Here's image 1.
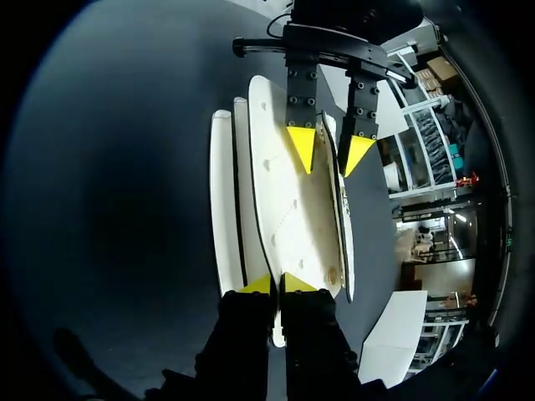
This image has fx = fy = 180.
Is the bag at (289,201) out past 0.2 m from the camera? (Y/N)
N
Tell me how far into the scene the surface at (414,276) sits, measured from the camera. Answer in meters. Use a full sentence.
The camera sees the surface at (414,276) at a depth of 3.004 m.
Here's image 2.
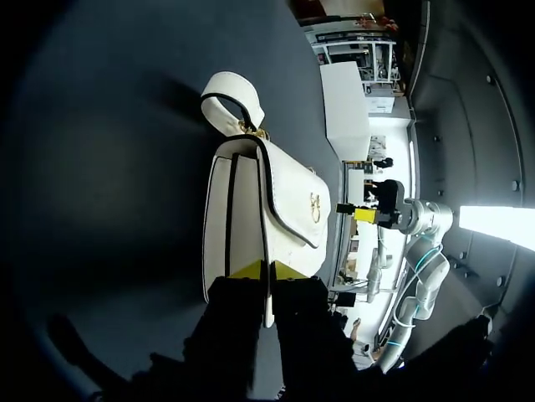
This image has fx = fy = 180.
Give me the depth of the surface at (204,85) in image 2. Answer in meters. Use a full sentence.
The camera depth at the surface at (204,85) in image 2 is 0.120 m.
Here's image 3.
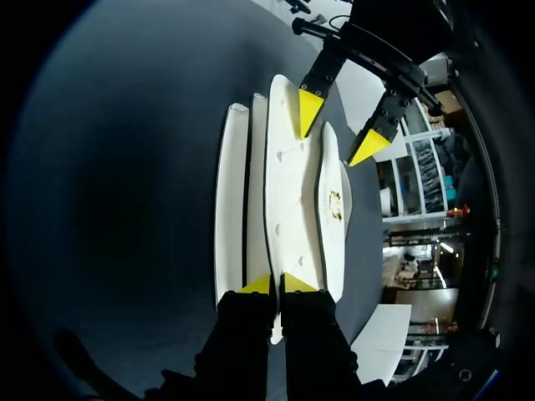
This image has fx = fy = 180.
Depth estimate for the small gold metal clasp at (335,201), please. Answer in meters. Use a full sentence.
The small gold metal clasp at (335,201) is at a depth of 0.162 m.
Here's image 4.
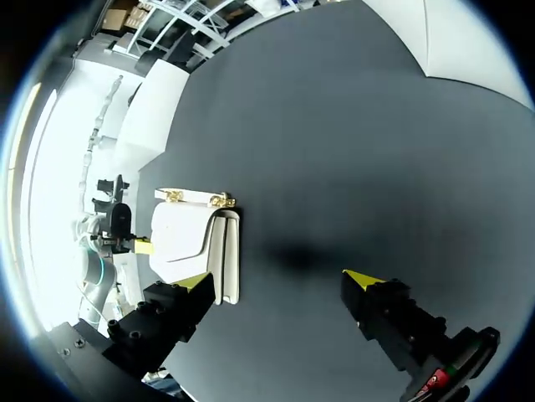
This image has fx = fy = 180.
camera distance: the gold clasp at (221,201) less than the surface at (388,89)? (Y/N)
N
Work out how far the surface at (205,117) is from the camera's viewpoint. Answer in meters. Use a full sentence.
From the look of it, the surface at (205,117) is 0.308 m from the camera.
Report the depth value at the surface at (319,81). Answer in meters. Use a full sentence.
The range from the camera to the surface at (319,81) is 0.182 m.
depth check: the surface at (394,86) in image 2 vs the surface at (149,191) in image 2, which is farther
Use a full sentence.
Of the surface at (394,86) in image 2 and the surface at (149,191) in image 2, the one sitting further away is the surface at (394,86) in image 2.
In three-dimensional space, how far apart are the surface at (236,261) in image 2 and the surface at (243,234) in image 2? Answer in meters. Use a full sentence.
The distance from the surface at (236,261) in image 2 to the surface at (243,234) in image 2 is 0.023 m.
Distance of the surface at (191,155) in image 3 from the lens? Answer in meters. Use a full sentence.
The surface at (191,155) in image 3 has a depth from the camera of 0.122 m.
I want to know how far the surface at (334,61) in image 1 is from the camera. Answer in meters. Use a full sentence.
Relative to the camera, the surface at (334,61) in image 1 sits at a depth of 0.099 m.
